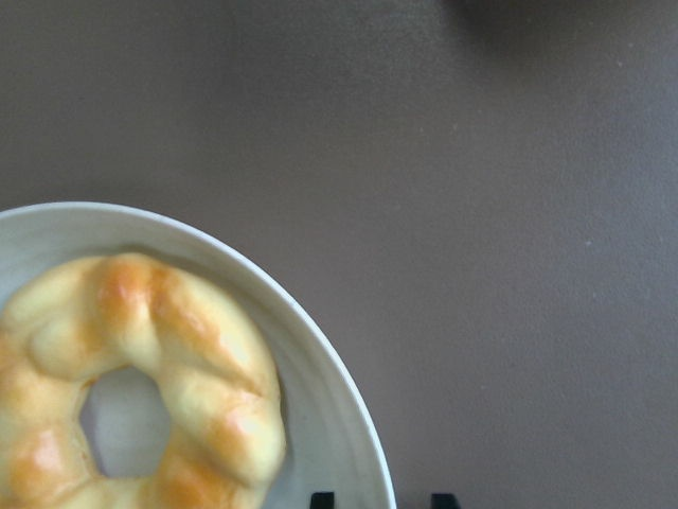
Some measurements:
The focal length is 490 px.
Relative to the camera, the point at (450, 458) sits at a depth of 15 cm.
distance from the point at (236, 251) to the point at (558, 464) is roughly 12 cm
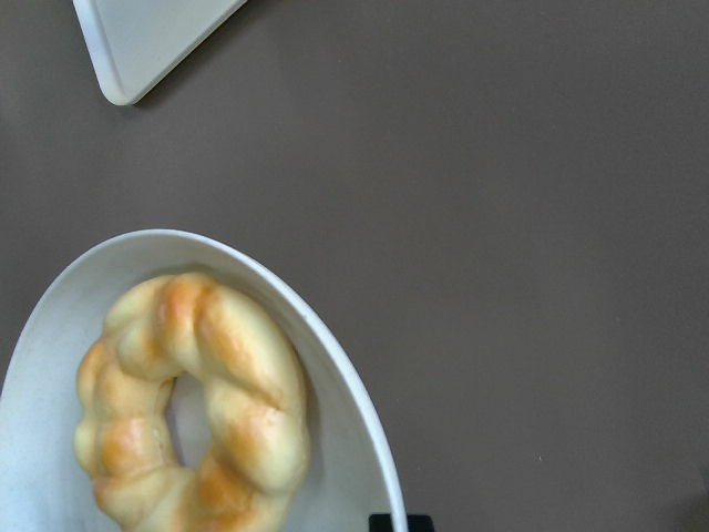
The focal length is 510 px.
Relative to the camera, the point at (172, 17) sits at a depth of 42 cm.
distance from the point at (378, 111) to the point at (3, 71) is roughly 49 cm
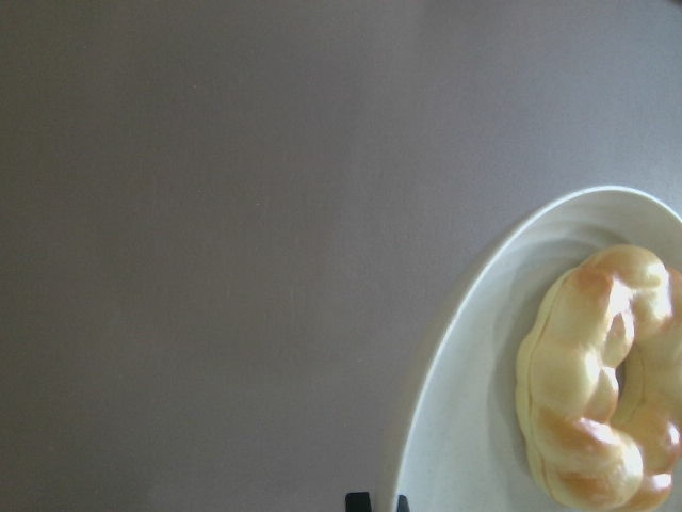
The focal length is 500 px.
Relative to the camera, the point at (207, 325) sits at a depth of 30 cm.
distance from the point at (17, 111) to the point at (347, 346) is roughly 24 cm
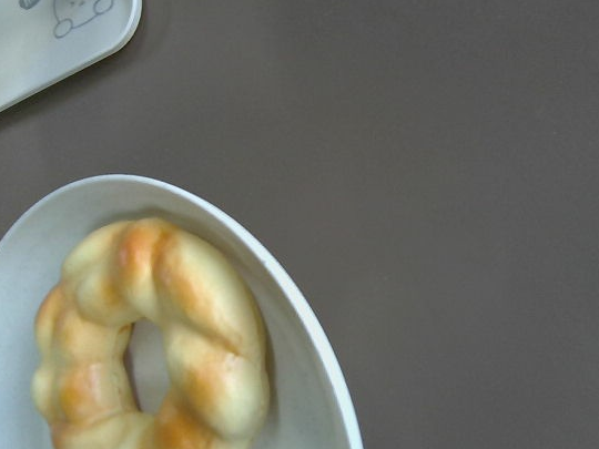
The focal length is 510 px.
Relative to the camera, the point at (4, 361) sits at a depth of 22 cm.
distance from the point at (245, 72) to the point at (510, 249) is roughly 19 cm
